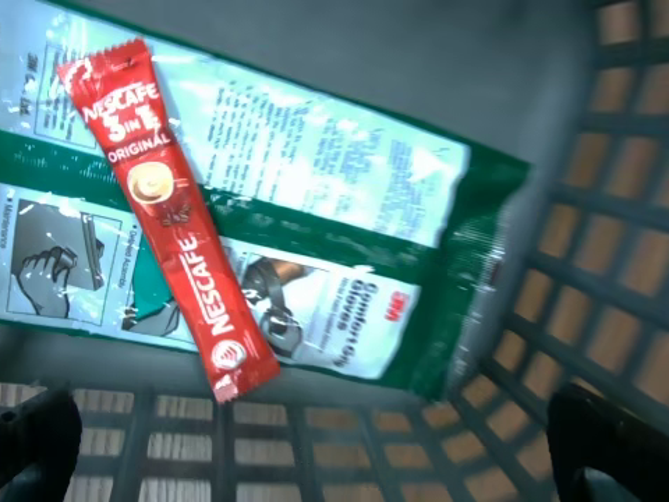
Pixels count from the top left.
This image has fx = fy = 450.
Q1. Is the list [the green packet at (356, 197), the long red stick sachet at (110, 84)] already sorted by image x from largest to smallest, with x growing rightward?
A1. yes

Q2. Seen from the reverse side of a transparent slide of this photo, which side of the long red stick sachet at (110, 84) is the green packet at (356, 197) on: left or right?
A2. left

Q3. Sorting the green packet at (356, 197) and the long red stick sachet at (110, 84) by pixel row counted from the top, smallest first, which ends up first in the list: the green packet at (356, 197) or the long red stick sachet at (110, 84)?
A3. the long red stick sachet

